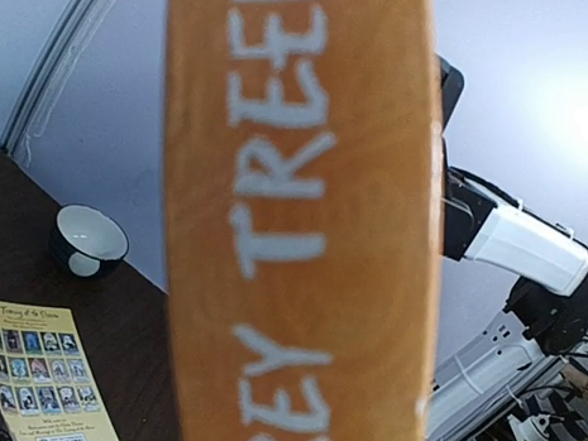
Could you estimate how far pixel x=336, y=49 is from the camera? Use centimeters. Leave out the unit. 4.8
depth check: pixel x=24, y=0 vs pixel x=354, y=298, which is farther pixel x=24, y=0
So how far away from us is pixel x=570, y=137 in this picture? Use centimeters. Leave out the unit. 56.9
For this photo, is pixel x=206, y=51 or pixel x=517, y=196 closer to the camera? pixel x=206, y=51
